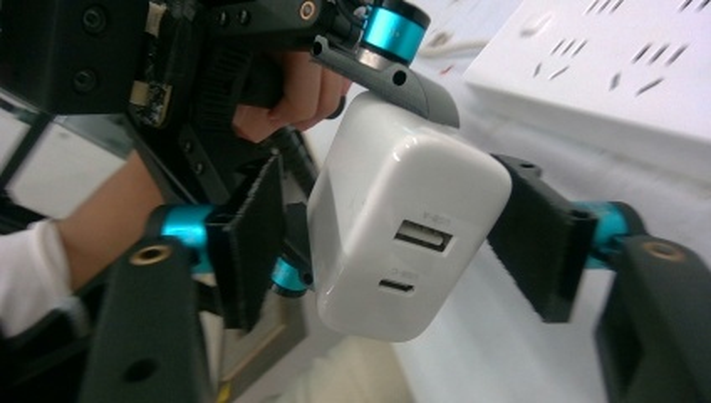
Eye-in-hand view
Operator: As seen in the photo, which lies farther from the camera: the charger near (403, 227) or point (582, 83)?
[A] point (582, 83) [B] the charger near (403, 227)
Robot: A
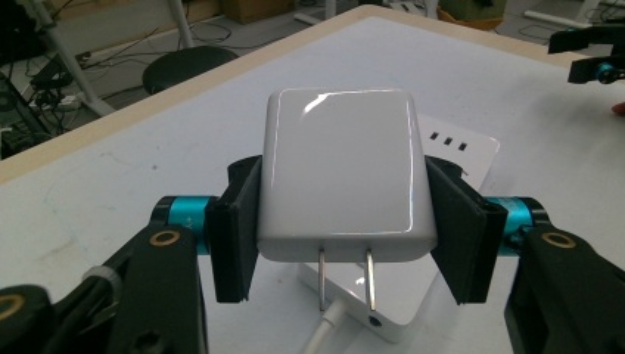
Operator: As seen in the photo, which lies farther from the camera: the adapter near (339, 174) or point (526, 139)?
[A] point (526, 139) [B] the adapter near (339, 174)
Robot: A
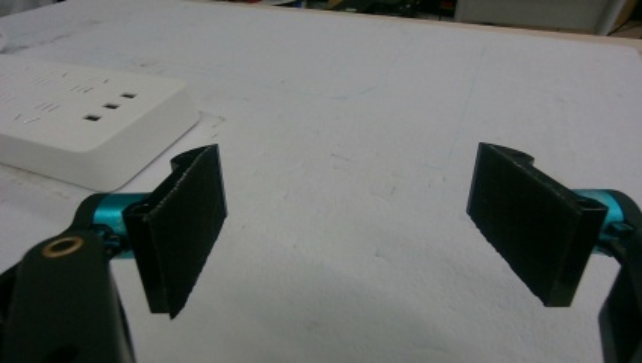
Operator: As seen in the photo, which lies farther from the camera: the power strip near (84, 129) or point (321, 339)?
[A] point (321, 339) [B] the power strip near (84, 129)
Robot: B
